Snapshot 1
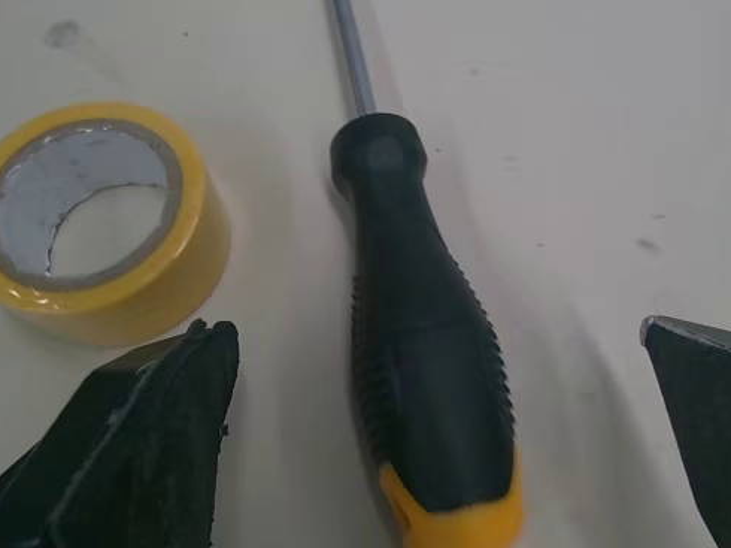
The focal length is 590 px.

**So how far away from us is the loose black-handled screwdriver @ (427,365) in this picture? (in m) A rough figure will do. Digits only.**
0.10

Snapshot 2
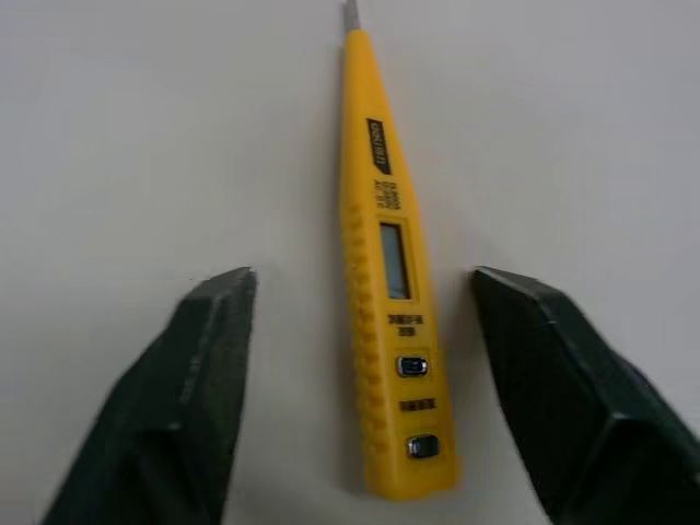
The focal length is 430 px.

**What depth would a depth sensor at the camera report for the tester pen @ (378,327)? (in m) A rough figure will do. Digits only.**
0.08

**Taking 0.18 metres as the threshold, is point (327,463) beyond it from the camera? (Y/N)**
N

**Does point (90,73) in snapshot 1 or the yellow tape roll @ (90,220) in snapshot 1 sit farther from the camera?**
point (90,73) in snapshot 1

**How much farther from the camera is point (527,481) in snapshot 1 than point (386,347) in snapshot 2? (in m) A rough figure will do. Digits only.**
0.03

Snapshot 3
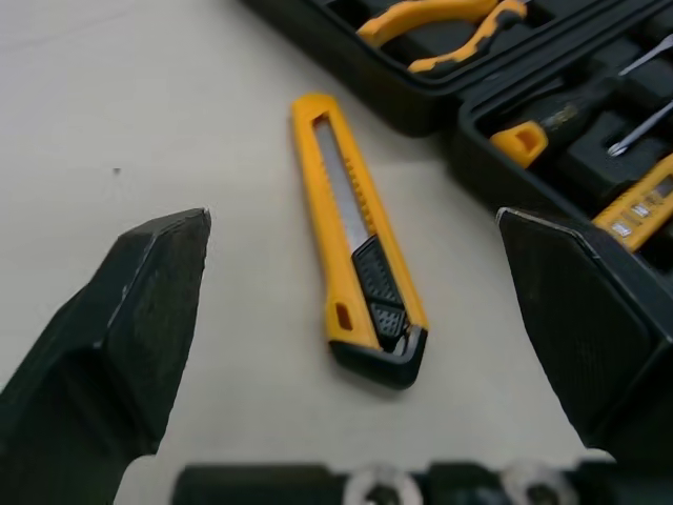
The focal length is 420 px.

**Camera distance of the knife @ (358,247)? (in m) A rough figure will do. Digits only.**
0.17

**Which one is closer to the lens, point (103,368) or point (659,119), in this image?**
point (103,368)

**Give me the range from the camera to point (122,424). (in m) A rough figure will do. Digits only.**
0.06

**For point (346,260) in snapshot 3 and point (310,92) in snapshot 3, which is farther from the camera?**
point (310,92) in snapshot 3

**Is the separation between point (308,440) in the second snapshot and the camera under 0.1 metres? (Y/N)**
Y

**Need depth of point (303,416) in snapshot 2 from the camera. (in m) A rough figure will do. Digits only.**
0.09

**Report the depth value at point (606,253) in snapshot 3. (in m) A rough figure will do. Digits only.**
0.06

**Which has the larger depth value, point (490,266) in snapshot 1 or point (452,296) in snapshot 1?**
point (490,266) in snapshot 1

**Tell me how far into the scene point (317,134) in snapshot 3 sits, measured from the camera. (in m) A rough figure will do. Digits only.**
0.21

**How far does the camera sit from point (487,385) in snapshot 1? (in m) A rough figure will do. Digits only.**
0.10

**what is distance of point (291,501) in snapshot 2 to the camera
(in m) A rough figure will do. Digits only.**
0.08

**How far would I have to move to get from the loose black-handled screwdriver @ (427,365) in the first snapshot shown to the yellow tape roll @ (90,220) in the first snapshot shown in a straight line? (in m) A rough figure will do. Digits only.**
0.08

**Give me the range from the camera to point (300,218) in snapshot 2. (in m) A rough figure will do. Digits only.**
0.10

